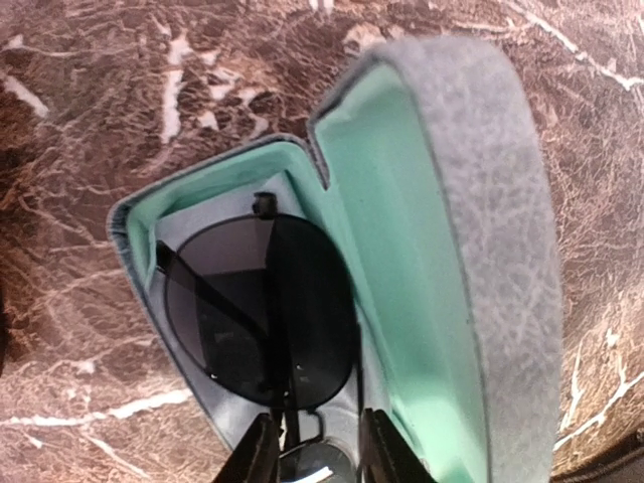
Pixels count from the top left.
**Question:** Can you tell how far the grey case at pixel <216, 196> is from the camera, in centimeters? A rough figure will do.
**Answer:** 11

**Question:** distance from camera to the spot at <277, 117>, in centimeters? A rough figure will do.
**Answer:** 11

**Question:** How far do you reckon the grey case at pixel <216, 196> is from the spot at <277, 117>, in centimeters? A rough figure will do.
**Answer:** 3

